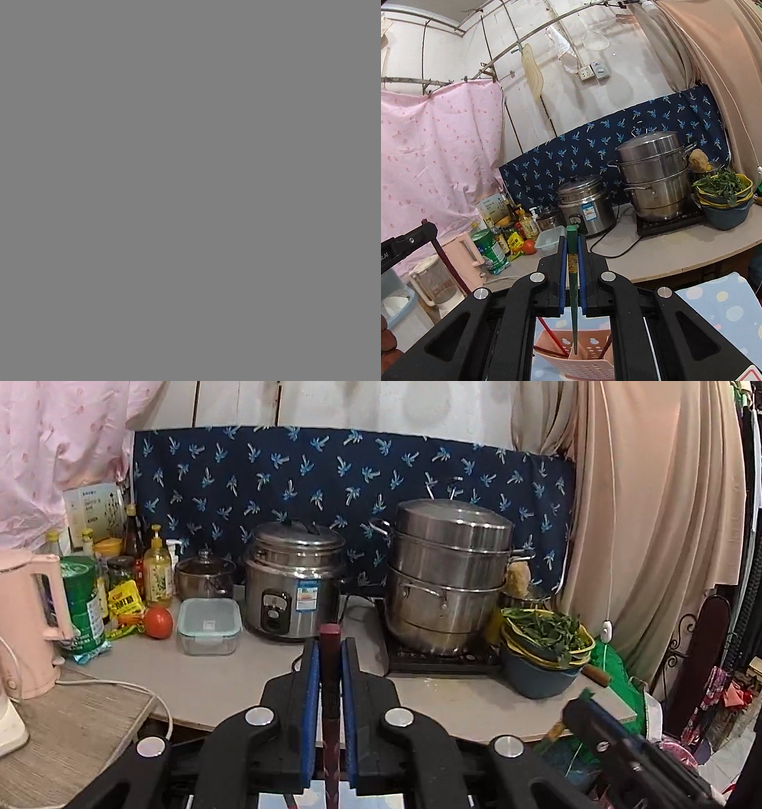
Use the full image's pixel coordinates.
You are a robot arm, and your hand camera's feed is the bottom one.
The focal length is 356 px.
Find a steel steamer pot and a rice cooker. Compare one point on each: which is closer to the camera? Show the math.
Steel steamer pot: pixel (450, 573), depth ≈ 69.8 cm
Rice cooker: pixel (294, 579), depth ≈ 79.2 cm
Comparison: 69.8 < 79.2
Closer: steel steamer pot
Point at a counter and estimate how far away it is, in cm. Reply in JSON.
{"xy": [225, 689], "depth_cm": 64.6}
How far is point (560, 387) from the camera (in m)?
0.90
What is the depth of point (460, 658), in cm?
75.7
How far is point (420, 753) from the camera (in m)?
0.06
